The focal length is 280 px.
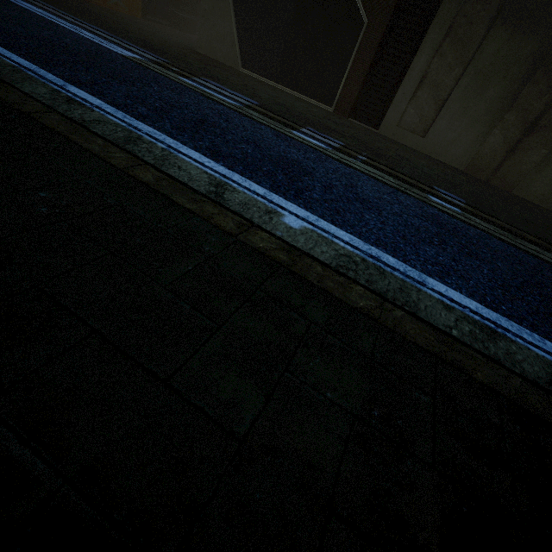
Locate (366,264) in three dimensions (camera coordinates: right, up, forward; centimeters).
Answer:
(85, 11, 256)

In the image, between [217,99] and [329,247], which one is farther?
[217,99]

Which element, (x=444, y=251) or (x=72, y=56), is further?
(x=72, y=56)

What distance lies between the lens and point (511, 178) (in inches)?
339

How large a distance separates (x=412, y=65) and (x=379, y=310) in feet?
32.7

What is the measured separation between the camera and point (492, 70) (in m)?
7.80

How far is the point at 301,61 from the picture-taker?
9.82 meters

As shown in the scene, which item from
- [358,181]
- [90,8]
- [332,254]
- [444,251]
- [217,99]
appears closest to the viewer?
[332,254]

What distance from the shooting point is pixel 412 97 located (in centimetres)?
883

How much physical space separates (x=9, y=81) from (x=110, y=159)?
84.8 inches

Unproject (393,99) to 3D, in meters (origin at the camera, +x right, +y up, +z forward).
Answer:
(3.90, 5.84, 9.13)

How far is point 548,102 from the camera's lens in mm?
7535

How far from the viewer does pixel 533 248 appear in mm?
4781

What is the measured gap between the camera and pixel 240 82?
845cm

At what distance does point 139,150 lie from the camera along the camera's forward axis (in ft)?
9.57

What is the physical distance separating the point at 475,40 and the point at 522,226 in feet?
19.4

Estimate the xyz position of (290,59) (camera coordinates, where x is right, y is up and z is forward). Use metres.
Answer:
(0.51, 7.79, 9.95)

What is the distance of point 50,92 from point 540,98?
11158 millimetres

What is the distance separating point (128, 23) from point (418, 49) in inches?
434

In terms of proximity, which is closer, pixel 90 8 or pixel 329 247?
pixel 329 247

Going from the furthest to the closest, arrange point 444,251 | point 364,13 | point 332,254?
1. point 364,13
2. point 444,251
3. point 332,254

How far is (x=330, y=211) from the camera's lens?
323 centimetres

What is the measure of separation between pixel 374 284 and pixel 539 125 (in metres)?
9.59
